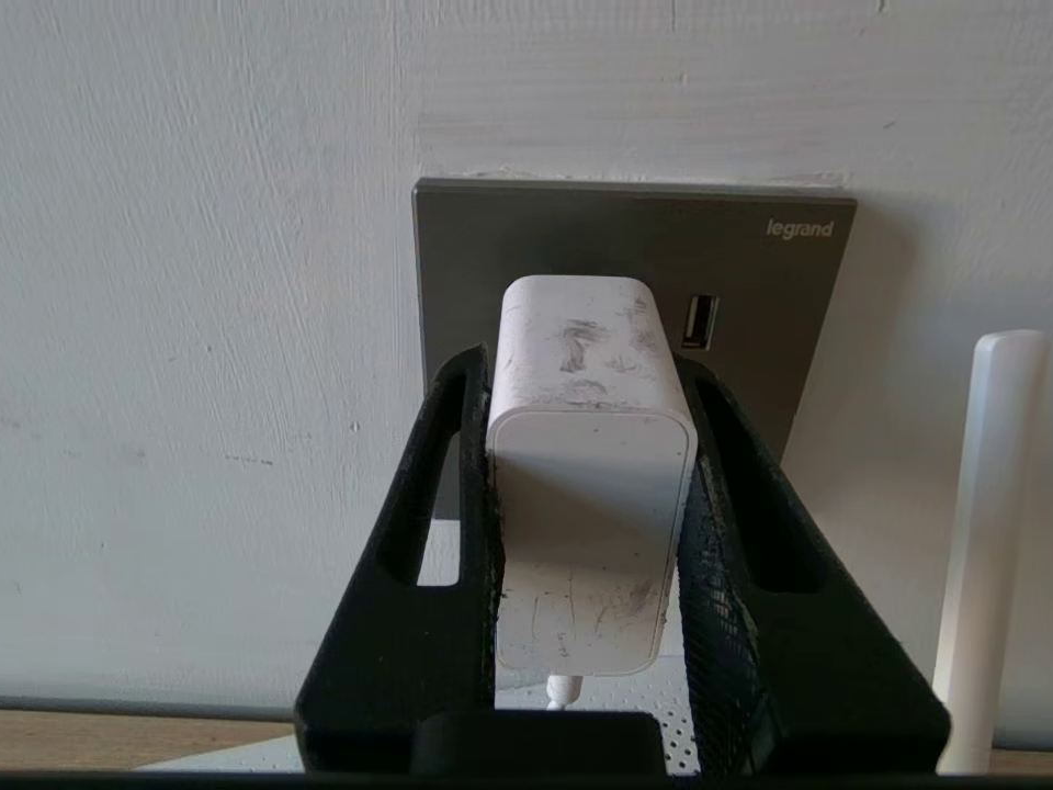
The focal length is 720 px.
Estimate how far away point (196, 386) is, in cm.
18.1
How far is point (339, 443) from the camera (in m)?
0.188
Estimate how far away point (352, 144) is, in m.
0.146
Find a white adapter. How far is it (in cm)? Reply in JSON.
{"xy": [591, 472], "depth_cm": 10.4}
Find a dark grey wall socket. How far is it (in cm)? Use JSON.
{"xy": [756, 273], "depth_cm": 14.9}
